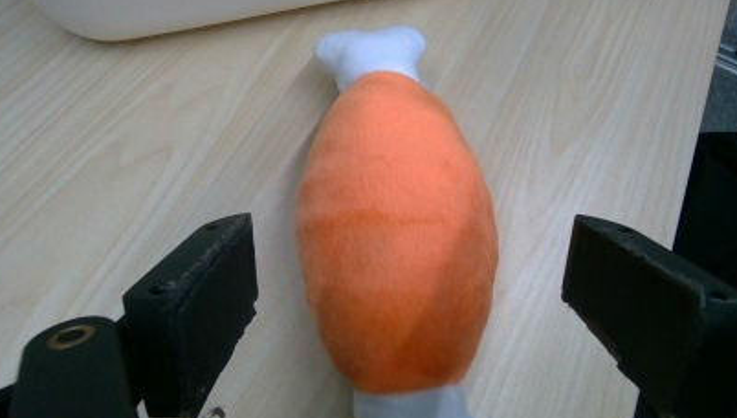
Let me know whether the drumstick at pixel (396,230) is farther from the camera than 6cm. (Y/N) Y
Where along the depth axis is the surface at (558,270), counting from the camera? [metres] Maybe 0.183m.
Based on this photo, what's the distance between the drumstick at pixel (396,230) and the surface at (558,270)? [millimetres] That's roughly 97mm.
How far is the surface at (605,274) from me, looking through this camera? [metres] Looks like 0.082m.
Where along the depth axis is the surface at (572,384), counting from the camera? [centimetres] Roughly 16.7cm from the viewpoint.
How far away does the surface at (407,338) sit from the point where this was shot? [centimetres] Approximately 12.4cm.
